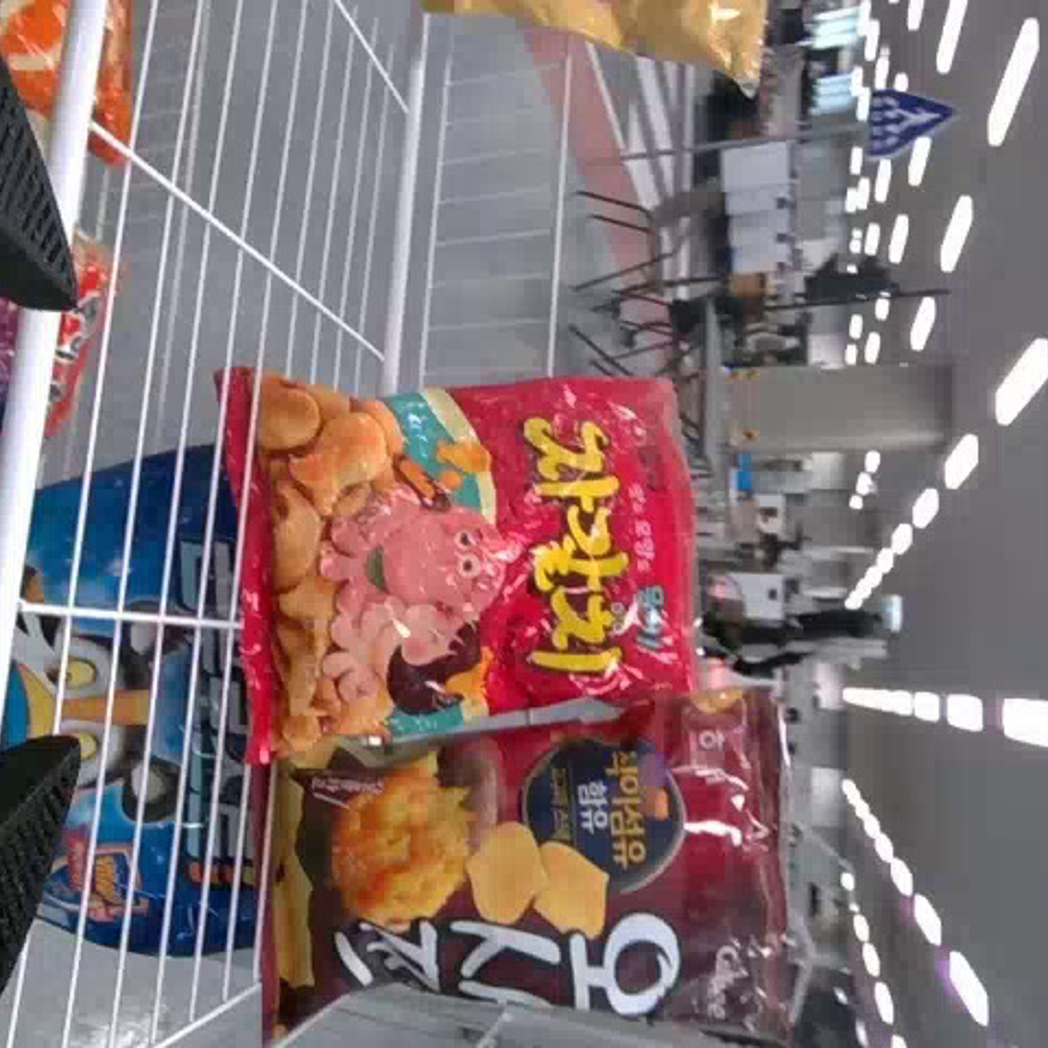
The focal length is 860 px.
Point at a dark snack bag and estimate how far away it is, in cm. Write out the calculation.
Pixel: (573, 867)
Edges: (276, 865), (780, 865)
Span in pixels = 780 - 276 = 504 px
True span ≈ 22.7 cm
Distance = focal length × true span / span in pixels = 860 × 22.7 / 504 = 38.7 cm
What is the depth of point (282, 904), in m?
0.40
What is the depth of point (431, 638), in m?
0.38
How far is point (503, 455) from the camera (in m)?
0.41
